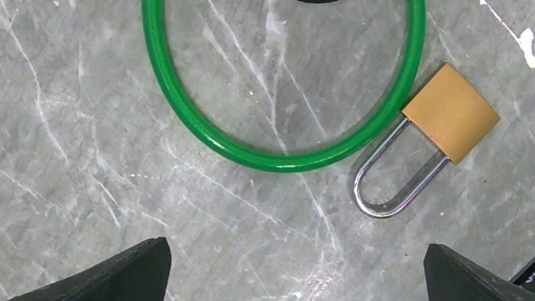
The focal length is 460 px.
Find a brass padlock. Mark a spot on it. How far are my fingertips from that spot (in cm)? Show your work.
Where the fingertips would meet: at (296, 252), depth ≈ 14.9 cm
Brass padlock: at (451, 112), depth ≈ 31.0 cm
Ahead = object depth - fingertip depth = 31.0 - 14.9 = 16.1 cm
Right of the fingertips ≈ 9.9 cm
Down from the fingertips ≈ -7.7 cm
Straight-line distance = sqrt(ahead^2 + right^2 + down^2) = sqrt(16.1^2 + 9.9^2 + (-7.7)^2) = 20.4 cm
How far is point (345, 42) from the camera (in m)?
0.31
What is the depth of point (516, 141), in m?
0.34
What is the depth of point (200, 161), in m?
0.32
